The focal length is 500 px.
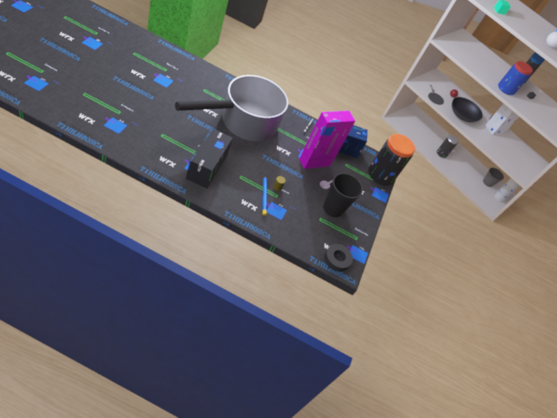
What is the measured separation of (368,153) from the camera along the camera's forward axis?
4.948 ft

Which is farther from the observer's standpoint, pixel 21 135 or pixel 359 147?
pixel 21 135

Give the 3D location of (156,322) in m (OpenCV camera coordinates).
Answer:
(-0.281, 0.263, 1.148)

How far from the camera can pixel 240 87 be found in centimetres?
143.2

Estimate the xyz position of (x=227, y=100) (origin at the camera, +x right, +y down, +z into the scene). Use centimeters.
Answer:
(-13.4, -28.7, 131.8)

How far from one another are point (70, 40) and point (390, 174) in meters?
0.992

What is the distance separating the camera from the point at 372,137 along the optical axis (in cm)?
269.5

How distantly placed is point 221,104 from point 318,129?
0.860ft

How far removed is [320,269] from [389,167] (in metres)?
0.379

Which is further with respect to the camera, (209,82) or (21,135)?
(21,135)

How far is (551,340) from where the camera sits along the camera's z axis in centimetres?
220.7

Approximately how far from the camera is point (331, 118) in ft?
4.145

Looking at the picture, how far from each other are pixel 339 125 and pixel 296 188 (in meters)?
0.199

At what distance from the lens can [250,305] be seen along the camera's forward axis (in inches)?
37.99

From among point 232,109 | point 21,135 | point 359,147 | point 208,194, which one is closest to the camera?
point 208,194

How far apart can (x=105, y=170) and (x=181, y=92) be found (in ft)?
2.564

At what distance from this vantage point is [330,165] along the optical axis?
1.420m

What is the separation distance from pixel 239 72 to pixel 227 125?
4.589 ft

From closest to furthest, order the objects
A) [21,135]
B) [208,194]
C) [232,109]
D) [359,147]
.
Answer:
[208,194] < [232,109] < [359,147] < [21,135]

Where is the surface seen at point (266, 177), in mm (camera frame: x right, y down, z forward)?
(-32, -83, 1316)

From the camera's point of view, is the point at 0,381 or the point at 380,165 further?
the point at 0,381

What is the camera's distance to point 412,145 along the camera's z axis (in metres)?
1.369

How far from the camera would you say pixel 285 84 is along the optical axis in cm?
274.8
